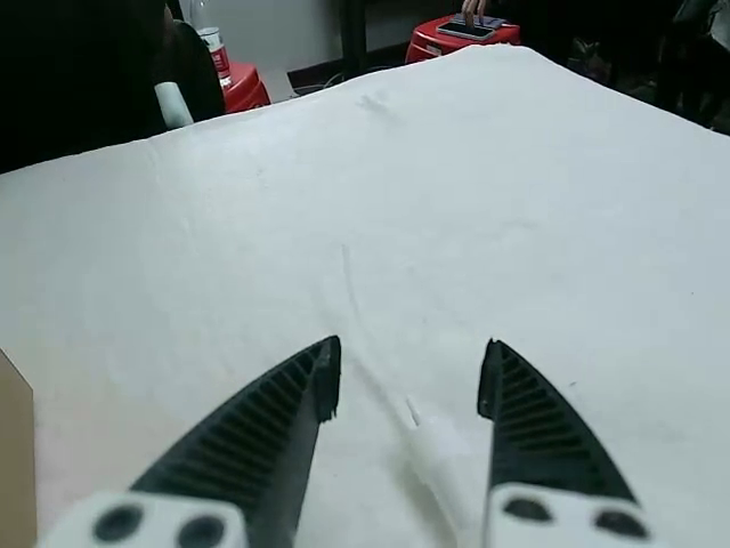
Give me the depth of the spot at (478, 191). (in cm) About 38 cm
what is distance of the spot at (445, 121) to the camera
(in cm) About 46 cm
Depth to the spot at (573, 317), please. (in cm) About 29 cm
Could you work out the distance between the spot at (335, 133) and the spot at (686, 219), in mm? About 278 mm
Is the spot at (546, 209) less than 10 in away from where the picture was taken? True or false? False
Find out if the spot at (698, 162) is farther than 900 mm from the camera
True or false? False
